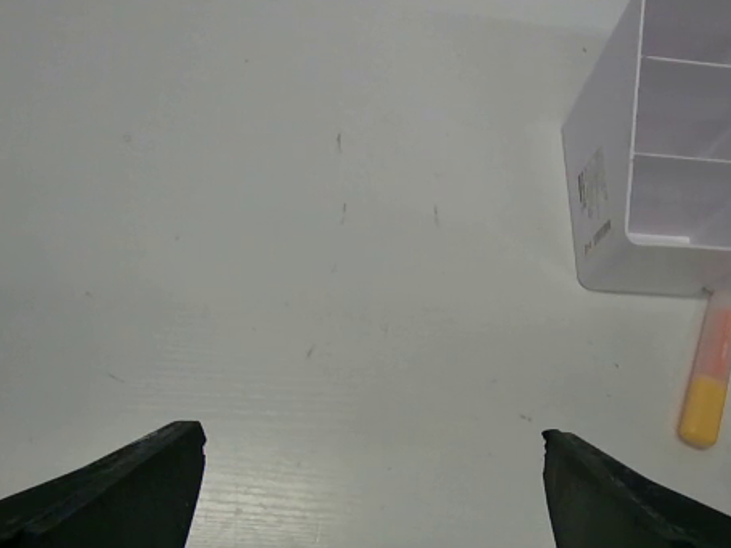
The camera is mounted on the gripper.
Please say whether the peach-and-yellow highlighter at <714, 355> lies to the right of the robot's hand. Yes
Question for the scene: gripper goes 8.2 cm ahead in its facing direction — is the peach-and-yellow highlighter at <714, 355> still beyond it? Yes
